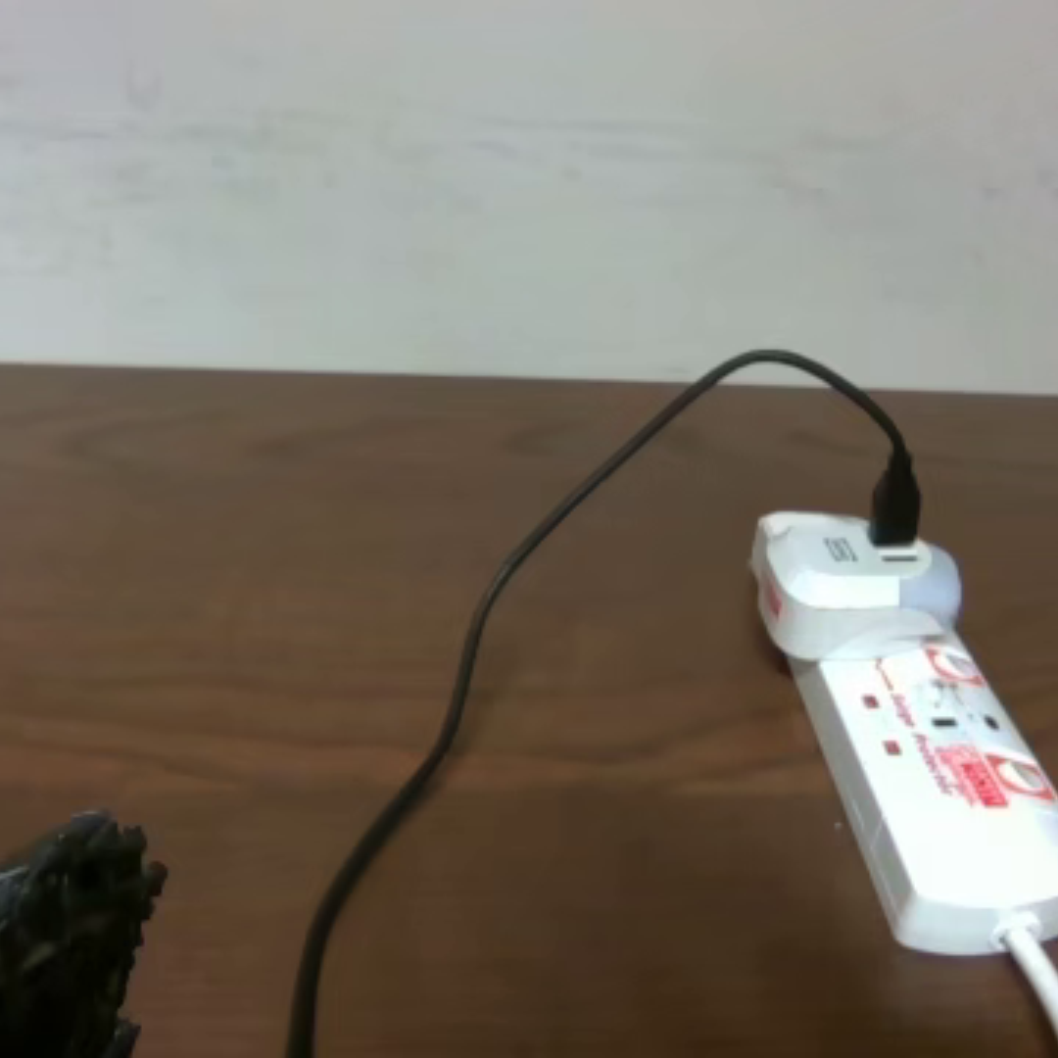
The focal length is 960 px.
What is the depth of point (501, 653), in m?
0.381
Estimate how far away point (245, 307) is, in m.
0.589
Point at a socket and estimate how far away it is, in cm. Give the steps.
Location: (924, 747)
Endpoints: (853, 825), (1034, 756)
Size in pixels = √((1034 − 853)² + (825 − 756)²) = 194 px
Actual size ≈ 6.3 cm
Distance = focal length × actual size ÷ size in pixels = 960 × 6.3 ÷ 194 = 31.2 cm
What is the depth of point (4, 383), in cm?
57.2
